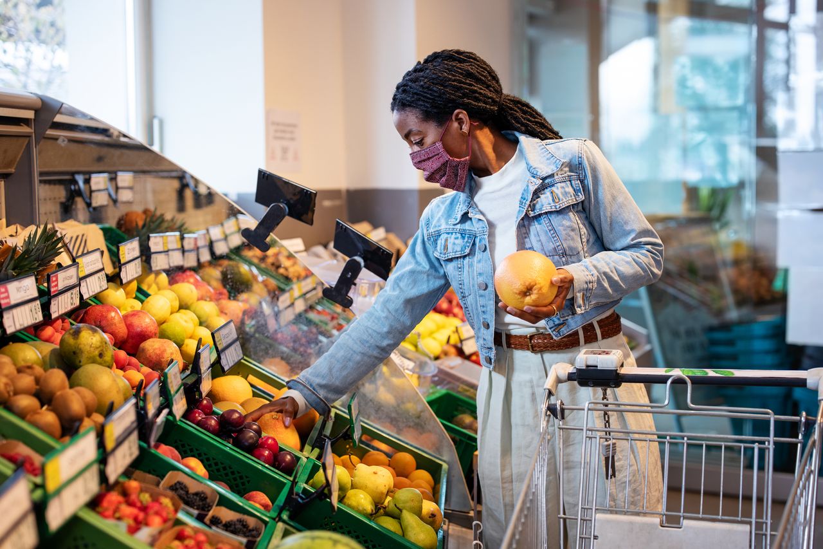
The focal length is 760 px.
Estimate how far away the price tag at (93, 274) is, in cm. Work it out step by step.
Edge pixels: (89, 251), (95, 295)
True span ≈ 11.0 cm
Span in pixels = √((95 - 89)² + (295 - 251)²) = 44 px
Distance = focal length × true span / span in pixels = 760 × 11.0 / 44 = 190.0 cm
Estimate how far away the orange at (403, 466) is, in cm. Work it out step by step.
Edge pixels: (389, 464), (416, 464)
True span ≈ 7.9 cm
Span in pixels = 416 - 389 = 27 px
Distance = focal length × true span / span in pixels = 760 × 7.9 / 27 = 222.4 cm
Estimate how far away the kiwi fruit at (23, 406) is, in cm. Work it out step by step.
Edge pixels: (6, 406), (41, 406)
True span ≈ 5.8 cm
Span in pixels = 41 - 6 = 35 px
Distance = focal length × true span / span in pixels = 760 × 5.8 / 35 = 125.9 cm
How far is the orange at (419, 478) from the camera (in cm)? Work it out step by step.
Edge pixels: (408, 475), (434, 485)
True span ≈ 7.9 cm
Span in pixels = √((434 - 408)² + (485 - 475)²) = 28 px
Distance = focal length × true span / span in pixels = 760 × 7.9 / 28 = 214.4 cm
